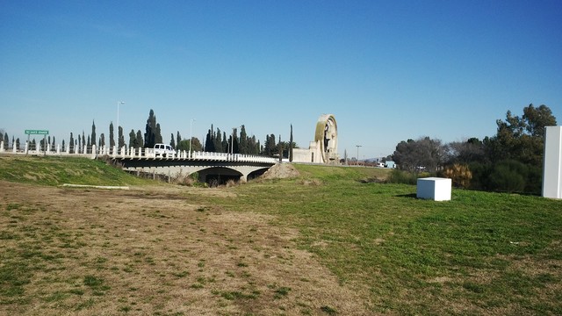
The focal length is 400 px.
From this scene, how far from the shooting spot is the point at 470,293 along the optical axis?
28.8 feet

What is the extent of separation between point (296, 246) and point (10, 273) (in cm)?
715

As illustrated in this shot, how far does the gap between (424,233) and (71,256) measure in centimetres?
1118

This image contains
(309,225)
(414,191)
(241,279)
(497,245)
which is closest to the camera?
(241,279)

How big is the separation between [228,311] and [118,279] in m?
2.59

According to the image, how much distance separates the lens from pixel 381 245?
12602 millimetres

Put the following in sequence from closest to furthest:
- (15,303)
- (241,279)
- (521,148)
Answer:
(15,303), (241,279), (521,148)

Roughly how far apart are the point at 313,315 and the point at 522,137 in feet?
167

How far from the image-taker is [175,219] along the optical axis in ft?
47.8

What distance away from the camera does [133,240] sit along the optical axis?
10.9m

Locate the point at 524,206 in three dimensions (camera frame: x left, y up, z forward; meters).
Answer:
(-11.81, -2.36, 19.48)

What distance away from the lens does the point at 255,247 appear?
11523 millimetres

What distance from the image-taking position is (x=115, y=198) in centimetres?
1786

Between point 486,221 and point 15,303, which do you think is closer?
point 15,303

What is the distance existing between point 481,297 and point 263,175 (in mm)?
58163

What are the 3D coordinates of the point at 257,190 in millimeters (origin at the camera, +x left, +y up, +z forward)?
(1816, -2501, 31375)

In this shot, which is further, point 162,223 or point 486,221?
point 486,221

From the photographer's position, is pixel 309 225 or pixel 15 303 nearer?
pixel 15 303

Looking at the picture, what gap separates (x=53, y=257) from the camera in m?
8.92

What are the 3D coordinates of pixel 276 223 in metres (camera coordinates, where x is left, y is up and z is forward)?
(0.18, -2.51, 15.40)

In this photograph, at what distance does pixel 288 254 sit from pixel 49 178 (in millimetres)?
21177

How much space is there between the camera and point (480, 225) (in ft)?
50.9

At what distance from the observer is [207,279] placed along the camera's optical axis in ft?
27.9
